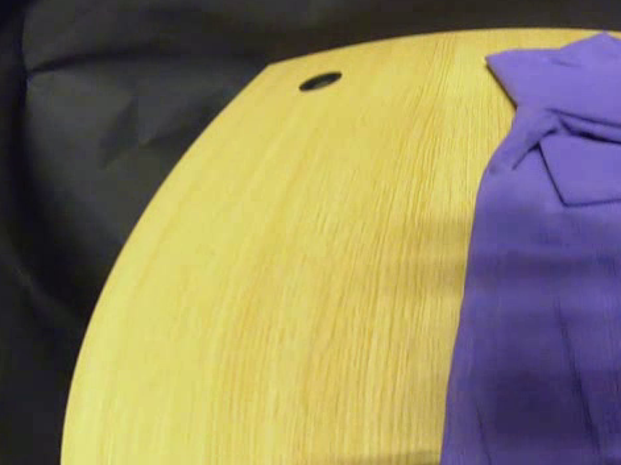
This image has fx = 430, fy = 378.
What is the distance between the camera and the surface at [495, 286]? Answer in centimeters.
22.2 centimeters.
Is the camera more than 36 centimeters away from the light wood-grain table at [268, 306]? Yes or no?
No.
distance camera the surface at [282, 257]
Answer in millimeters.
312 millimeters.
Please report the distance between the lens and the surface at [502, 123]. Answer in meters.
0.341 meters.
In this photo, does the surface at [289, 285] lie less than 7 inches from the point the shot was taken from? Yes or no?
No.
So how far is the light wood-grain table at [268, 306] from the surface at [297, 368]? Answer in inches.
2.3 inches.
